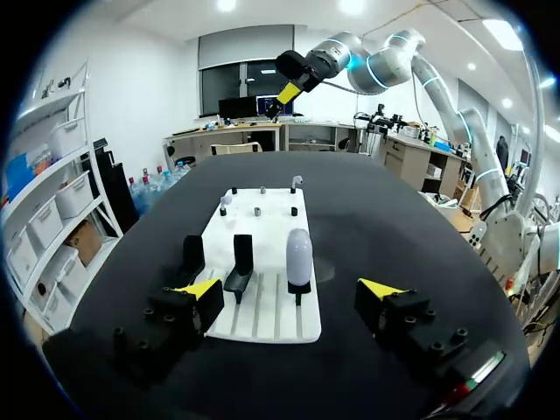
Input: In this picture, how far from the camera is the point at (312,121), in m? Digits only.
Output: 2.26
Input: In this picture, how far from the camera is the point at (346,159), in m? Digits only.
Output: 0.62
Input: In this picture, how far from the camera is the point at (283,126), in m? Digits only.
Output: 2.25
Input: In this picture, how far from the camera is the point at (162,84), in m? Digits only.
Output: 1.67
Input: In this picture, how far from the camera is the point at (283,221), in m? Digits only.
Output: 0.29
Input: In this picture, how far from the camera is the point at (148,102), in m? Digits only.
Output: 1.54
Input: Tell me the distance between the camera and the point at (234,87). I need it in m. Digits only.
Output: 2.30
